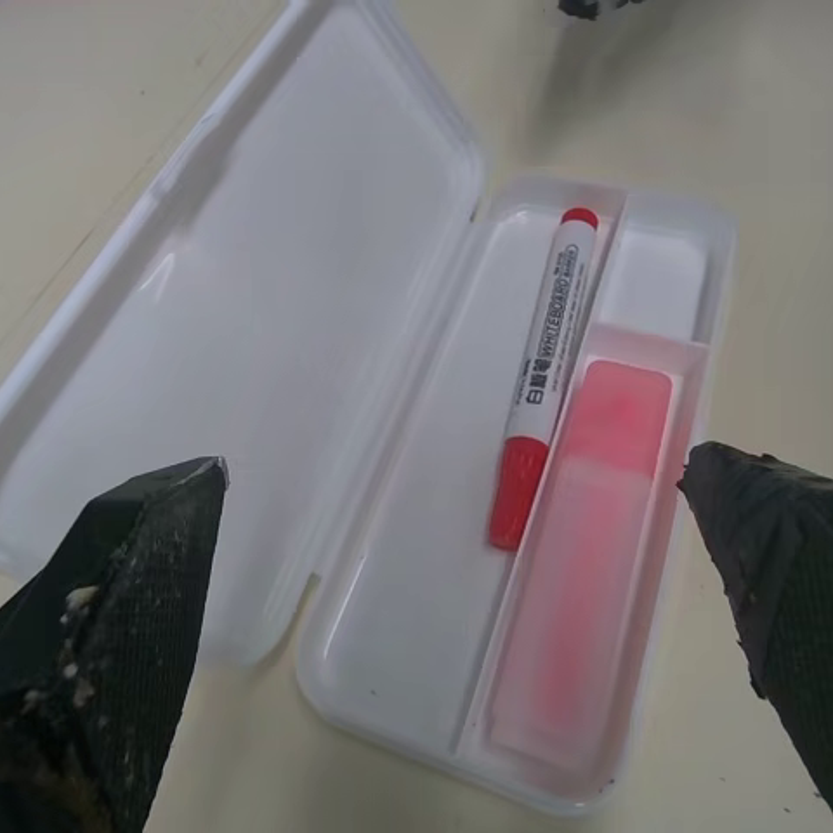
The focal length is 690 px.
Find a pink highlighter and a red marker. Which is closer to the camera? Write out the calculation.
Pink highlighter: at (550, 707), depth ≈ 17.3 cm
Red marker: at (566, 287), depth ≈ 22.4 cm
Comparison: 17.3 < 22.4
Answer: pink highlighter
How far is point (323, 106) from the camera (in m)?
0.20
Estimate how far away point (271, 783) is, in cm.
17.5
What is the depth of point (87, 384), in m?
0.15
